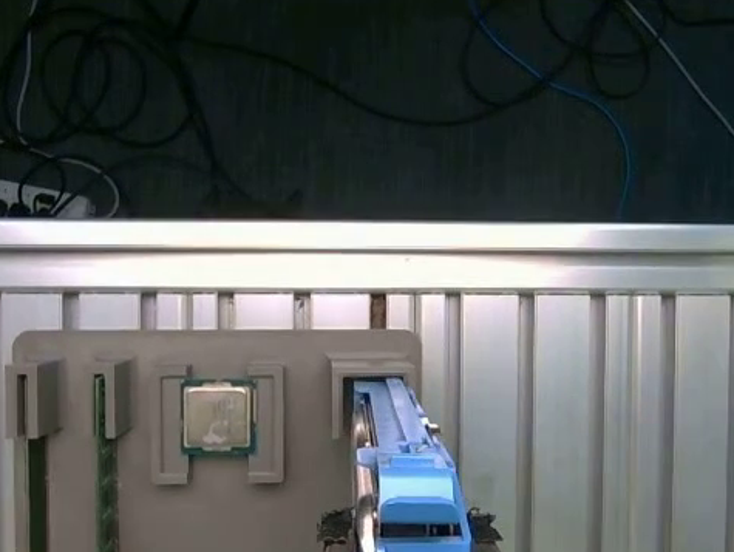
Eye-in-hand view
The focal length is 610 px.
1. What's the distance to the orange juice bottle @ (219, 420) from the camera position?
I'd need a view that shows the orange juice bottle, and this one doesn't.
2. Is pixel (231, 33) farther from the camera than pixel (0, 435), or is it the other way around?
I'd go with pixel (231, 33).
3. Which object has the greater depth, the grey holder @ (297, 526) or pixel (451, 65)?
That would be pixel (451, 65).
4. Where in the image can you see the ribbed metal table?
(643, 391)
